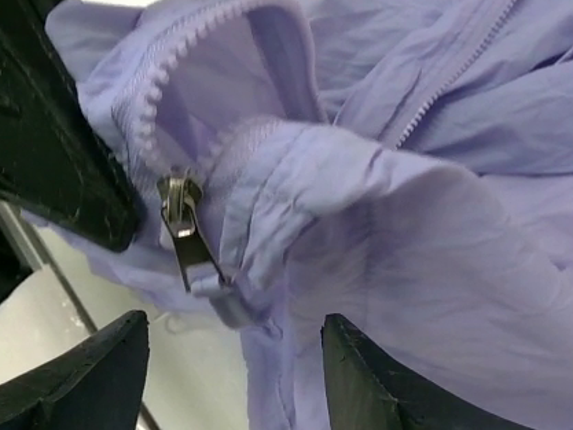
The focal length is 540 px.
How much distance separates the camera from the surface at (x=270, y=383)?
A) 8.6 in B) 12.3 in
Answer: B)
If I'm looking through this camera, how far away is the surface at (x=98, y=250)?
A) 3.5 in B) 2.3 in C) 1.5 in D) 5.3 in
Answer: D)
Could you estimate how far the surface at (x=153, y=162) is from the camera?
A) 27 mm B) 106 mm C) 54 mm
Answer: B)
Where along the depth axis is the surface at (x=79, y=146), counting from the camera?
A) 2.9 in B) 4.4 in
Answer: B)
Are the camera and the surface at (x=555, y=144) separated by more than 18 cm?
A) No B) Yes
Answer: B)
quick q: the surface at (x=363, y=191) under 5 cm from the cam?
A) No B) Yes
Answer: A)
